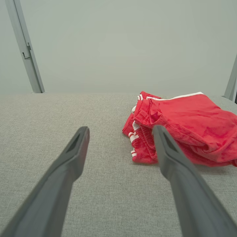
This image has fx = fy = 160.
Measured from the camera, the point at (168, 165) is 82 mm away.
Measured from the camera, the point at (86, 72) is 774 mm away.
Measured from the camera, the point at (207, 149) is 213 mm away.
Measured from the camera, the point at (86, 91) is 835 mm away.
